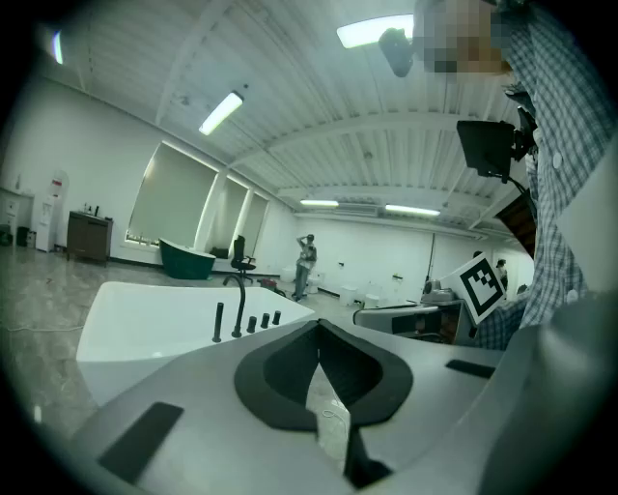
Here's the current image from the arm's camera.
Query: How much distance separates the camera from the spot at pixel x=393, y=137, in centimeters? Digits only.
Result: 188.5
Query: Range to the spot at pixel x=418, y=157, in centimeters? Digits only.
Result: 206.4
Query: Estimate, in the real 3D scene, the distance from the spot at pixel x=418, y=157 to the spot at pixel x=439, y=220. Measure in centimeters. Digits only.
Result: 319.2
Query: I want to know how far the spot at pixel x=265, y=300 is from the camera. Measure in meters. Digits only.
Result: 1.765
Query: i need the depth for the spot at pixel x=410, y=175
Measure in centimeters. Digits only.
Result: 262.1
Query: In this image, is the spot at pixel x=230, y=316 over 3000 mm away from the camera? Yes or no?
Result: No.
